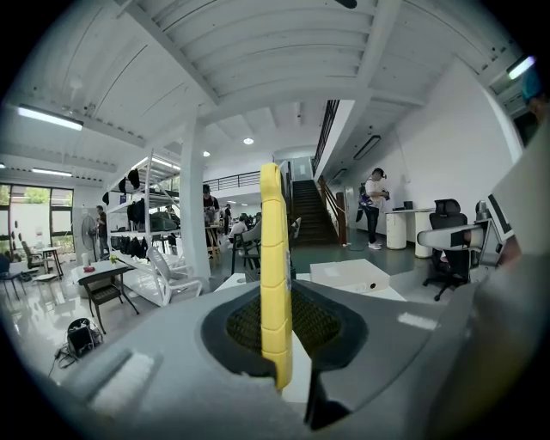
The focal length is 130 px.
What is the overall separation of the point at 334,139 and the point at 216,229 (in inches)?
128.38

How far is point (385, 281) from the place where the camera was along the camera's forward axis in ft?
1.320

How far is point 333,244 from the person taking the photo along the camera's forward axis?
3036mm

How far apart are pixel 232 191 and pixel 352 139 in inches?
202.71

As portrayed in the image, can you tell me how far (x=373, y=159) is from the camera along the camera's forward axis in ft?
9.637

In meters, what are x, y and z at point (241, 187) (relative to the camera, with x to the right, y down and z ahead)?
(-1.701, -1.298, 5.859)

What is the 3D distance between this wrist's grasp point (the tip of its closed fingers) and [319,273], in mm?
520

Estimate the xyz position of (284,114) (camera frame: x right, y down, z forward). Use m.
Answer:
(0.277, -4.296, 4.703)

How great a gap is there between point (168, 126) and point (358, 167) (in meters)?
5.108

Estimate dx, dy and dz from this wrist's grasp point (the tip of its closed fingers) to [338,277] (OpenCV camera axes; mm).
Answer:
(249, 209, 380)

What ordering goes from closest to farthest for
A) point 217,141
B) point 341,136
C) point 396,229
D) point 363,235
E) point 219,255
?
point 396,229 < point 341,136 < point 219,255 < point 363,235 < point 217,141

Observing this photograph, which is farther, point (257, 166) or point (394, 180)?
point (257, 166)

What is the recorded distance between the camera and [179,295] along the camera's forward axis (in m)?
0.935

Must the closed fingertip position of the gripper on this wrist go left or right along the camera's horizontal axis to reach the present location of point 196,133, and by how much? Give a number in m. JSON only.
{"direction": "left", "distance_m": 1.150}

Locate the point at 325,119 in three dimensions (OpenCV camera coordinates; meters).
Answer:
(1.410, -2.830, 3.195)

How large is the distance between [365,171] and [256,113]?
4536 millimetres

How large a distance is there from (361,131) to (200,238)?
145.98 inches

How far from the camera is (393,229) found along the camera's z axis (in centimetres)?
195.7

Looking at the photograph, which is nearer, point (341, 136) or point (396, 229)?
point (396, 229)

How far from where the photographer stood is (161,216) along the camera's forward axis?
1.252 m

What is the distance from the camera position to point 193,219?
1.469 m

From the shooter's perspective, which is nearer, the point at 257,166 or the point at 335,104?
the point at 335,104

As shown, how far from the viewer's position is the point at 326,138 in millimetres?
3444

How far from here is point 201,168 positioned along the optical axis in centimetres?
161.6

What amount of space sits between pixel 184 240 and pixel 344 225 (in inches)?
124.74

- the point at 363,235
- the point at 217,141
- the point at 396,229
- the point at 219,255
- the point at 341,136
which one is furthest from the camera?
the point at 217,141

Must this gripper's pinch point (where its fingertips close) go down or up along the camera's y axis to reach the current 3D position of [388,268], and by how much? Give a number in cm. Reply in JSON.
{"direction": "down", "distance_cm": 67.5}
